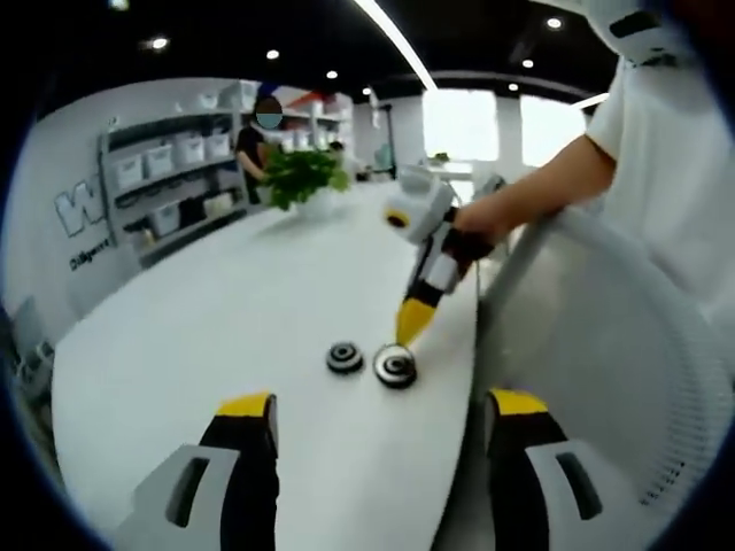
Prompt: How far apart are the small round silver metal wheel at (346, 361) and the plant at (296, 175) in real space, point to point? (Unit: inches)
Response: 28.7 inches

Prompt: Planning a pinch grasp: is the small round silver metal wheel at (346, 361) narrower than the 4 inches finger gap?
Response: yes

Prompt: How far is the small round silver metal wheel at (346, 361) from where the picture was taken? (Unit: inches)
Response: 10.5 inches

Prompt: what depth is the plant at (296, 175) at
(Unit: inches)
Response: 30.3 inches

